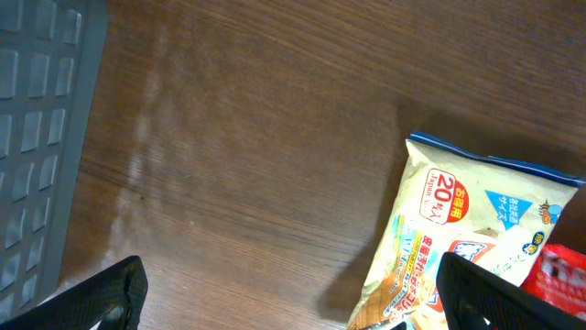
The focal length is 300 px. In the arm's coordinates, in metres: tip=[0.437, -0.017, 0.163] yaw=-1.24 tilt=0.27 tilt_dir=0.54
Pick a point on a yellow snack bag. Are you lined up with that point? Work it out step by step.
Yellow snack bag: at (479, 205)
Where the gripper would land: (304, 167)
Offset right in the picture ≈ 0.129 m
Offset up in the picture ≈ -0.017 m
Picture right, in the arm's axes = (cos(yaw), sin(yaw)) = (cos(-1.24), sin(-1.24)) = (0.325, -0.946)
Picture up, in the arm's axes = (-sin(yaw), cos(yaw)) = (0.946, 0.325)
Move = offset right × picture right + offset up × picture up = 0.129 × (0.325, -0.946) + (-0.017) × (0.946, 0.325) = (0.026, -0.128) m
Target = tip + move = (0.437, -0.017) + (0.026, -0.128) = (0.463, -0.145) m
Distance to move = √(0.026² + (-0.128)²) = 0.131 m
Lined up (within 0.02 m)? 0.131 ≥ 0.02, so no
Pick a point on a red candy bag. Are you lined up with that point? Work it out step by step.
Red candy bag: at (554, 283)
Where the gripper would land: (304, 167)
Offset right in the picture ≈ 0.205 m
Offset up in the picture ≈ -0.085 m
Picture right, in the arm's axes = (cos(yaw), sin(yaw)) = (cos(-1.24), sin(-1.24)) = (0.325, -0.946)
Picture up, in the arm's axes = (-sin(yaw), cos(yaw)) = (0.946, 0.325)
Move = offset right × picture right + offset up × picture up = 0.205 × (0.325, -0.946) + (-0.085) × (0.946, 0.325) = (-0.014, -0.222) m
Target = tip + move = (0.437, -0.017) + (-0.014, -0.222) = (0.423, -0.239) m
Distance to move = √((-0.014)² + (-0.222)²) = 0.222 m
Lined up (within 0.02 m)? 0.222 ≥ 0.02, so no
